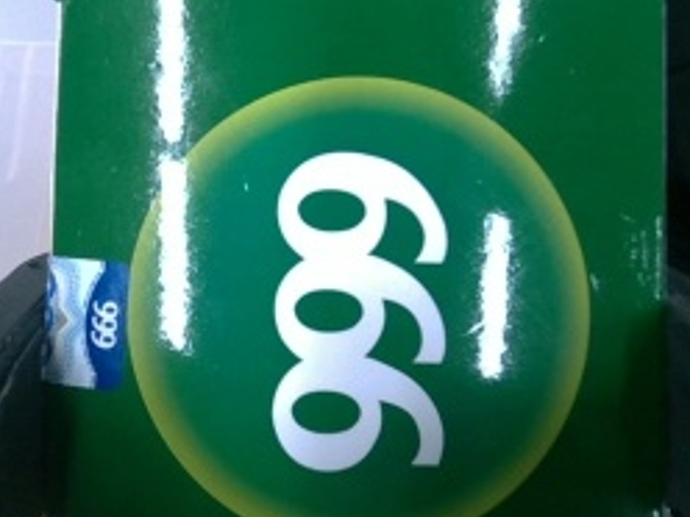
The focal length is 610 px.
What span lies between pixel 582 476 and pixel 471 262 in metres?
0.03

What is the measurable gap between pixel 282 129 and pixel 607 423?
0.05 meters

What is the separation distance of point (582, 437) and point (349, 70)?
0.175 ft

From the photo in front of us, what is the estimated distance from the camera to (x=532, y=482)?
0.08m

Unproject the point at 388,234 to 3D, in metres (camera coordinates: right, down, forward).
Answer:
(0.005, -0.003, 0.074)

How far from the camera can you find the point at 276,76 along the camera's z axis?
0.238 feet

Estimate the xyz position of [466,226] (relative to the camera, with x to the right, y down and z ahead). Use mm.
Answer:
(14, -4, 75)

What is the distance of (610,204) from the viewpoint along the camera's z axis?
0.08 meters

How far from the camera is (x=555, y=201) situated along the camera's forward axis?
0.252 feet

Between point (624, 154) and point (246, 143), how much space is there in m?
0.05

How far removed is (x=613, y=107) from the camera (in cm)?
7.8

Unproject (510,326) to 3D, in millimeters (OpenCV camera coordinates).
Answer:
(20, 8, 77)

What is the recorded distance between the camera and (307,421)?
7.4 centimetres

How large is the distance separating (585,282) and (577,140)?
0.057ft

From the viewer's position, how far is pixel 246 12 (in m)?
0.07

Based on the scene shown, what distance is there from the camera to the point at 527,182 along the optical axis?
0.08 meters

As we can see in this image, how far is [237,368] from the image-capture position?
74 millimetres
